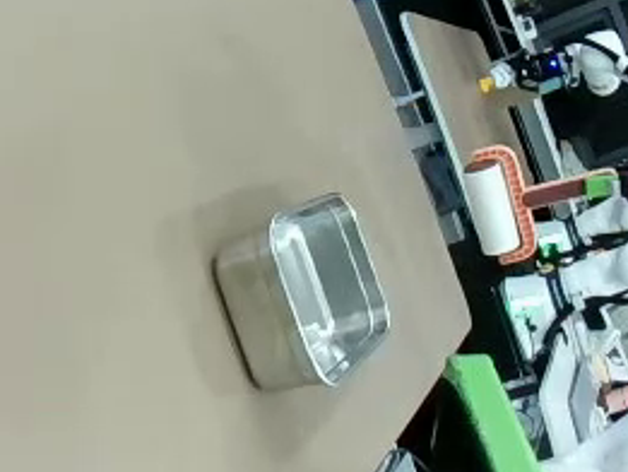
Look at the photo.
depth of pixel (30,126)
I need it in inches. 18.4 in
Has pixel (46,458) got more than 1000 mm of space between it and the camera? No
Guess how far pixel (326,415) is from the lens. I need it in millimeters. 703 mm
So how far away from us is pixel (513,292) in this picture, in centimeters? 215.8 cm
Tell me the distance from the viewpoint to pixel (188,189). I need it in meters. 0.616 m
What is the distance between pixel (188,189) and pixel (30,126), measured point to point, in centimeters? 16.6 cm
